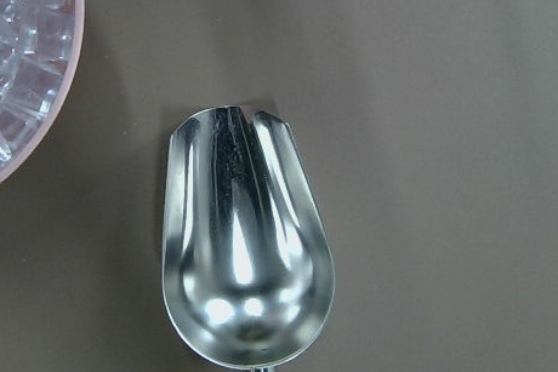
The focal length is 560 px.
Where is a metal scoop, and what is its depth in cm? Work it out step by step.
Location: (248, 261)
Edges: (163, 270), (332, 270)
Size in the image = 332 - 163 = 169 px
Real size ≈ 9.6 cm
Distance from the camera = focal length * real size / size in the image = 560 * 9.6 / 169 = 31.8 cm
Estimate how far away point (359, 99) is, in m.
0.35
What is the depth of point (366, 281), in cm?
36.0
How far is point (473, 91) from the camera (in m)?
0.35
